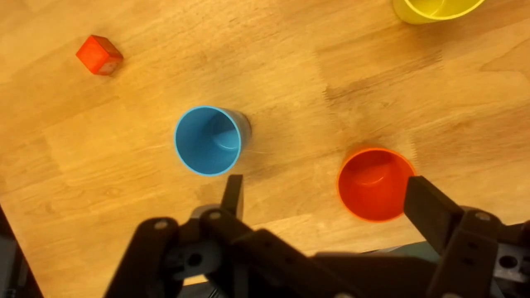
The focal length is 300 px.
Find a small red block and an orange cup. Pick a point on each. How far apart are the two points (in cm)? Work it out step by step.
Small red block: pixel (97, 56), depth: about 39.2 cm
Orange cup: pixel (372, 188), depth: about 37.6 cm
Offset in the image plane: about 38.7 cm
Depth offset = 39.2 - 37.6 = 1.6 cm
Straight-line distance = sqrt(offset in the image plane^2 + depth offset^2) = sqrt(38.7^2 + 1.6^2) = 38.7 cm
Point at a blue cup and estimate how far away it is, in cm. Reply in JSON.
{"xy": [206, 142], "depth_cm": 39.3}
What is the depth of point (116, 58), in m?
0.405
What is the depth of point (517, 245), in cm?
11.0
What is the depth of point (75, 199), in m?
0.483
